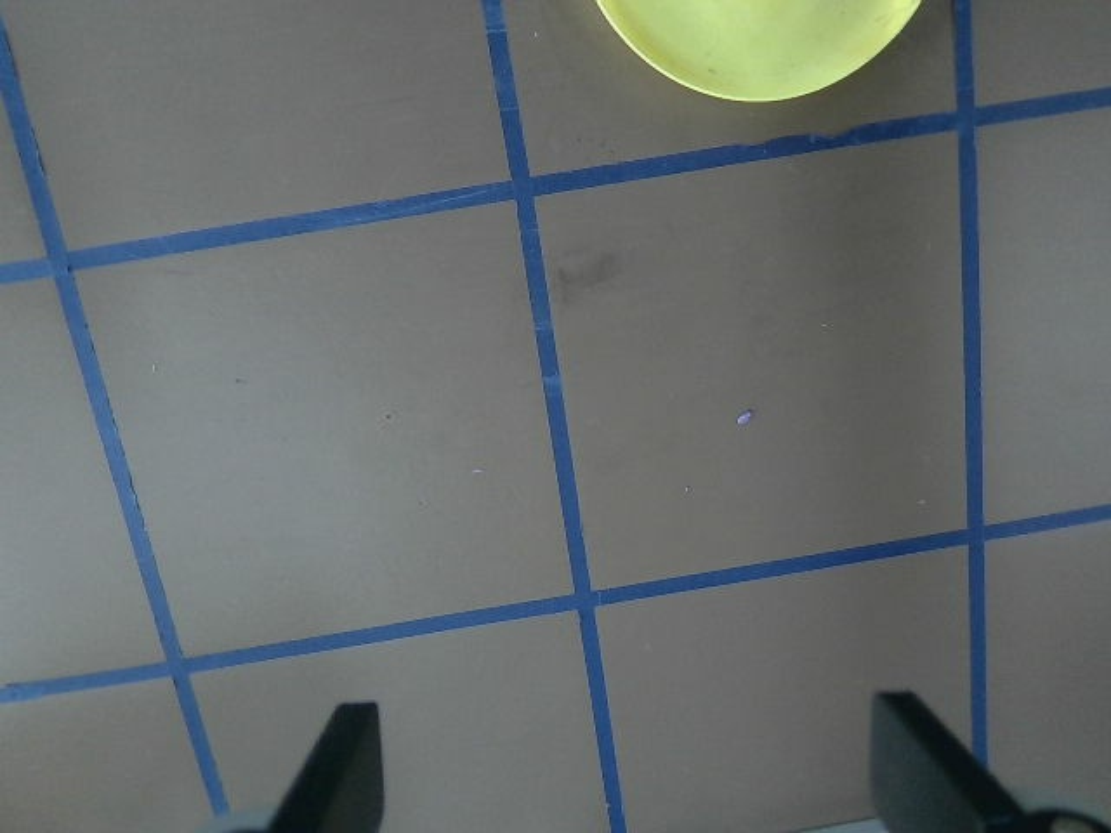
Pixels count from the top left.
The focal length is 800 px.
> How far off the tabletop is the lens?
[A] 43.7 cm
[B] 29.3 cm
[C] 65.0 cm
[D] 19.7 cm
[A]
